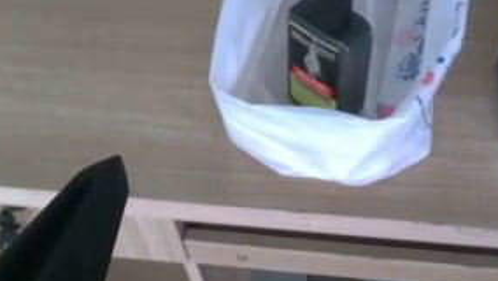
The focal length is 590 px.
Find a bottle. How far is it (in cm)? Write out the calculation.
Location: (330, 30)
Edges: (288, 37), (370, 37)
Span in pixels = 370 - 288 = 82 px
Physical span ≈ 6.2 cm
Depth = focal length * physical span / span in pixels = 590 * 6.2 / 82 = 44.6 cm
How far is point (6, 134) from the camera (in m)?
0.483
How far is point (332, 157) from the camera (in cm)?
40.1
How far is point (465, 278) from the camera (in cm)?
54.3
